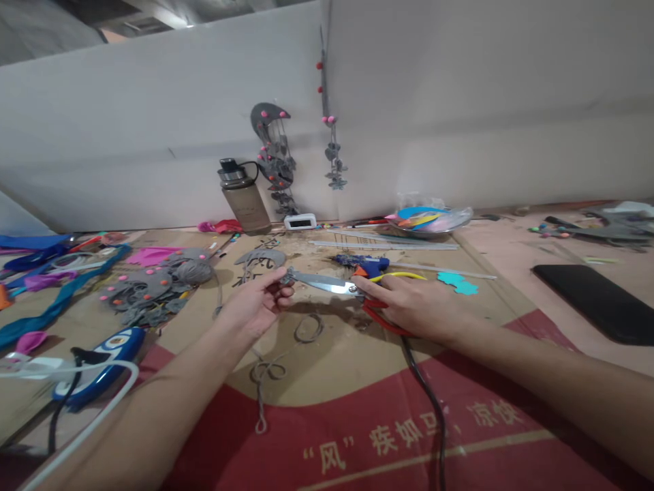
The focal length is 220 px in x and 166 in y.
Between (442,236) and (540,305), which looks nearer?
(540,305)

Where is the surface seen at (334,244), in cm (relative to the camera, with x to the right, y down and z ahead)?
(1.6, -0.3, 51.0)

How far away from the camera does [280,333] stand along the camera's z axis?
12.16 inches

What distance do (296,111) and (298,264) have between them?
1.392ft

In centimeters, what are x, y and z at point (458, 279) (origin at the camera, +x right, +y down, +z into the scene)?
(22.4, 7.8, 38.8)

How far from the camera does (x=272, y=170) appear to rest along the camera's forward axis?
1.522ft

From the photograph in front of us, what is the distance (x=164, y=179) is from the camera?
0.61m

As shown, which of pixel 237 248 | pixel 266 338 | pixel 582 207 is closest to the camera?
pixel 266 338

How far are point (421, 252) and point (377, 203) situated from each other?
19.9cm

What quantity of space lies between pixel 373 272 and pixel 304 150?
1.233 ft

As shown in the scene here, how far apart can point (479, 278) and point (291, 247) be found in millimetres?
370

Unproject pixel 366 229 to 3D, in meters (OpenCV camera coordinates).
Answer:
(0.099, -0.056, 0.563)

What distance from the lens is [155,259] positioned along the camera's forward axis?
495 mm

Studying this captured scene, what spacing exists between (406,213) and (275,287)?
36.3 cm

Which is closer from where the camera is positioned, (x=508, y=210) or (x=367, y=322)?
(x=367, y=322)

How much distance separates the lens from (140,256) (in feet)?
1.68

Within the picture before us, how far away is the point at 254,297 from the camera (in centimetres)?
25.9

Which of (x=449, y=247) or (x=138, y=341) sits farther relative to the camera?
(x=449, y=247)

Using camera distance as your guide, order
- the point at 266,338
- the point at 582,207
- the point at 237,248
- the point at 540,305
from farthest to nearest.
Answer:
1. the point at 582,207
2. the point at 237,248
3. the point at 540,305
4. the point at 266,338

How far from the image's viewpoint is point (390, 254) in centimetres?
46.3

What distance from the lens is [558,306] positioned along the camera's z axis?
1.123 feet

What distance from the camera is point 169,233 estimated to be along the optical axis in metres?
0.62

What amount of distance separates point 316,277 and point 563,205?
2.438 ft
